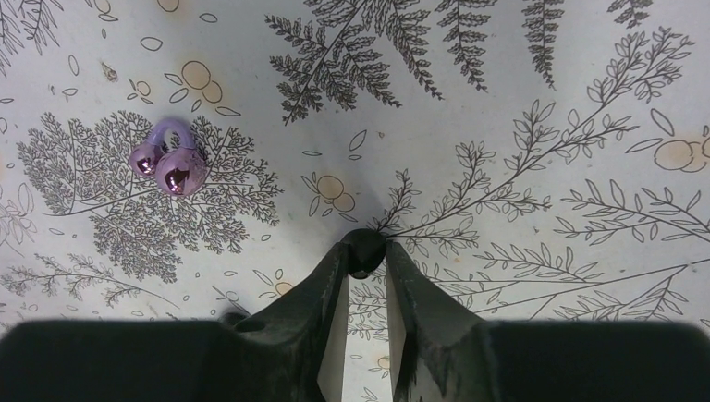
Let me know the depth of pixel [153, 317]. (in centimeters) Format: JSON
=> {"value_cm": 22.4}
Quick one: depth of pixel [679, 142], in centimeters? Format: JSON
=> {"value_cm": 10.5}
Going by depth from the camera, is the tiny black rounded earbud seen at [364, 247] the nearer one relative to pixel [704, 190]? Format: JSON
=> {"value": false}
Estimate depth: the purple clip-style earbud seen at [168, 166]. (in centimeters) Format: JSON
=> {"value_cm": 14.4}
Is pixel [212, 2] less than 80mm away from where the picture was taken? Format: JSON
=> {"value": false}
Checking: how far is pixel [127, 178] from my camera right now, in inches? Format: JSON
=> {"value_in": 6.9}
